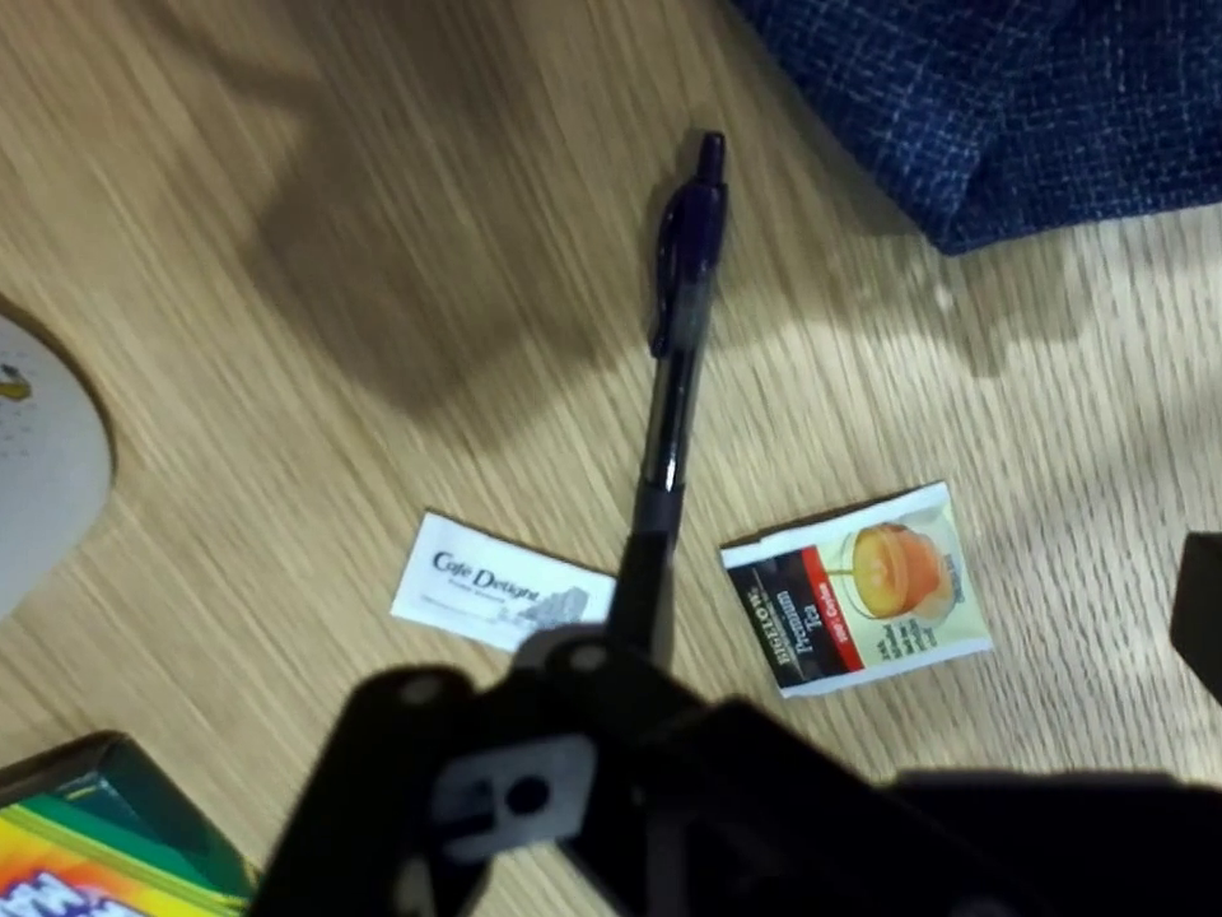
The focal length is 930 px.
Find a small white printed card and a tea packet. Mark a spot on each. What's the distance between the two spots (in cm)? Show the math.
Small white printed card: pixel (486, 587), depth ~ 26.5 cm
Tea packet: pixel (854, 587), depth ~ 26.1 cm
Offset in the image plane ~ 10.4 cm
Depth offset = 26.5 - 26.1 = 0.4 cm
Distance = sqrt(offset in the image plane**2 + depth offset**2) = sqrt(10.4**2 + 0.4**2) = 10.4 cm
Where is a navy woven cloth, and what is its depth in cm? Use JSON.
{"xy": [1035, 116], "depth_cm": 20.7}
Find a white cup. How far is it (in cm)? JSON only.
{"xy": [17, 443], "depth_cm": 20.9}
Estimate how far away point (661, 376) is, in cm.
23.2
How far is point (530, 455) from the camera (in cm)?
24.8
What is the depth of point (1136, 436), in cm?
24.3
